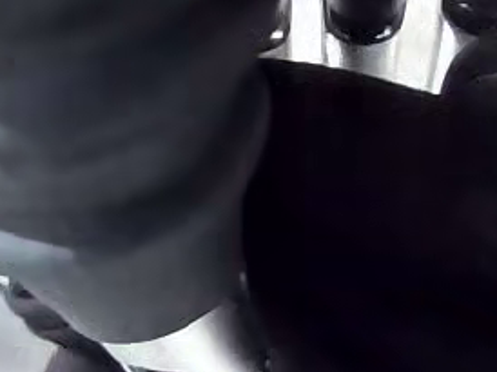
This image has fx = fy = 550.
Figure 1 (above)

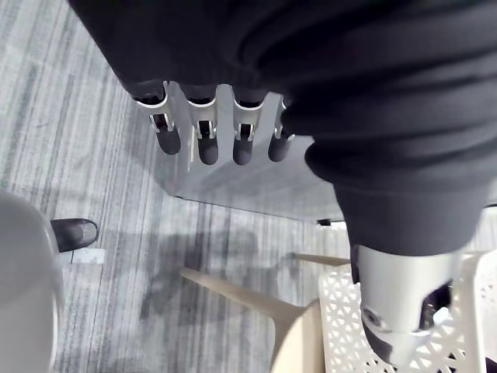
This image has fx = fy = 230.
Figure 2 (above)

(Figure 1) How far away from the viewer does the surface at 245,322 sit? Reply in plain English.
It's 8.9 centimetres away.
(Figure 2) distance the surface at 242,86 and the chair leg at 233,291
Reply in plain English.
Approximately 41.1 centimetres.
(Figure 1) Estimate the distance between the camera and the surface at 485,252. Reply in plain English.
The surface at 485,252 sits about 8.9 centimetres away.
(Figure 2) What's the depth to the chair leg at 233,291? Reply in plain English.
Close to 43.3 centimetres.
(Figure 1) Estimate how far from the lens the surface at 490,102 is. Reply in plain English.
The camera is 8.6 centimetres from the surface at 490,102.
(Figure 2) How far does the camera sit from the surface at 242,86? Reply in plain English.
It's 8.8 centimetres away.
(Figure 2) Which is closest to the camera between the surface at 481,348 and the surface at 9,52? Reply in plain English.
It's the surface at 481,348.
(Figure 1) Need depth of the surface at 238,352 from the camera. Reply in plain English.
9.0 centimetres.
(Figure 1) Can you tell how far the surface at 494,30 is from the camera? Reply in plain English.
It's about 8.7 centimetres away.
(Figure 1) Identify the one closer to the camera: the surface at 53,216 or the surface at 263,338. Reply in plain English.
The surface at 53,216, it seems.
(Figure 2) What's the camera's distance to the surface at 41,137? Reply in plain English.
The surface at 41,137 sits about 51.3 centimetres away.
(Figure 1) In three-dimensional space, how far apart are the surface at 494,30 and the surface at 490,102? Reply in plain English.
Somewhere around 1.1 centimetres.
